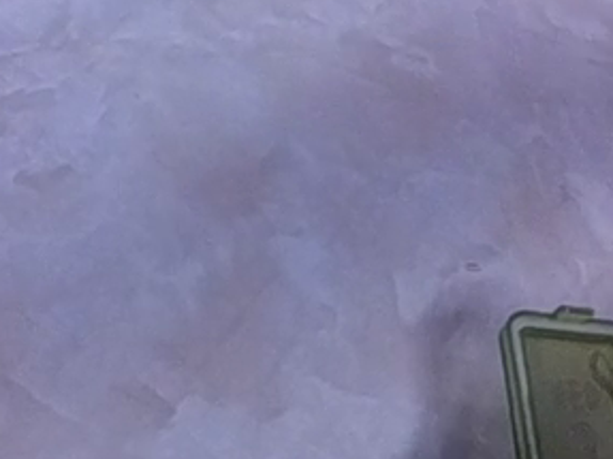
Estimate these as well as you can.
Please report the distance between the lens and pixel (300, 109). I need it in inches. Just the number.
6.9
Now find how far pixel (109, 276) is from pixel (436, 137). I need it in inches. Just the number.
3.5
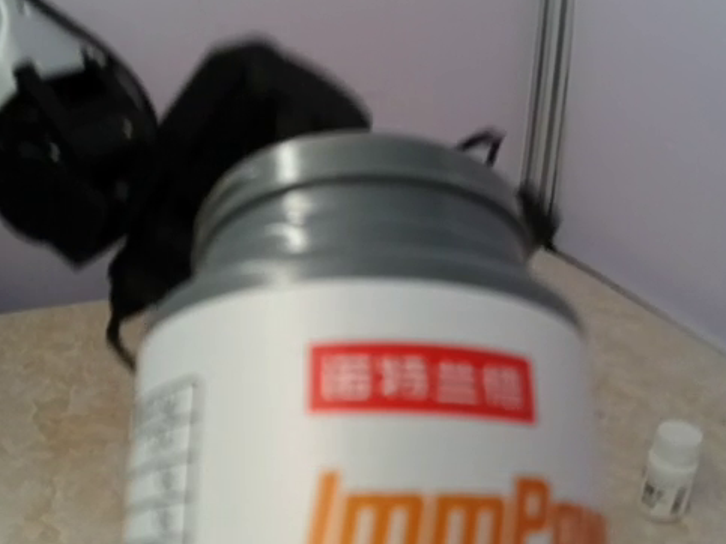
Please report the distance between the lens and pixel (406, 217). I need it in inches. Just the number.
2.9
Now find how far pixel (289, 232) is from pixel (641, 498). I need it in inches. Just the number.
18.1
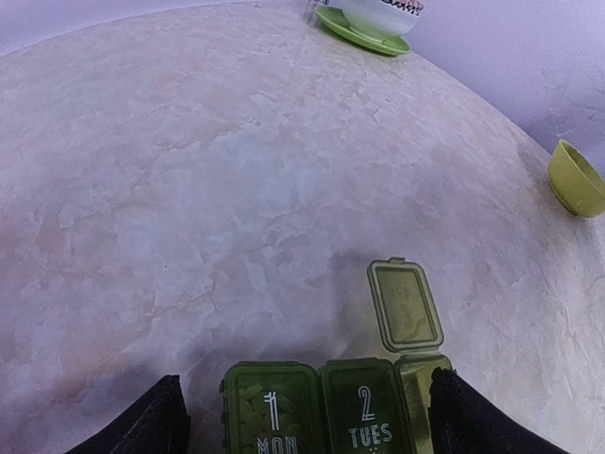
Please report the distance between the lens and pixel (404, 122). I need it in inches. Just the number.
11.1
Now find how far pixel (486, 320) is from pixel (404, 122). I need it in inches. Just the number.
7.4
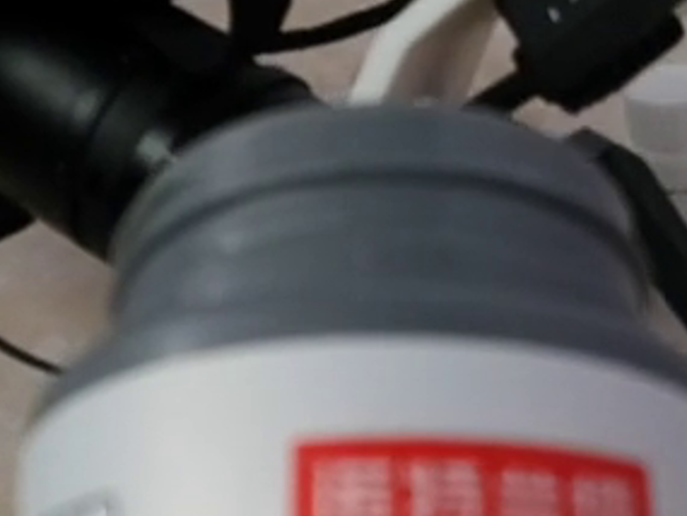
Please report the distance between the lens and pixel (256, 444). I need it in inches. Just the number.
2.4
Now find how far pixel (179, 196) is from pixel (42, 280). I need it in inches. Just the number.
15.3
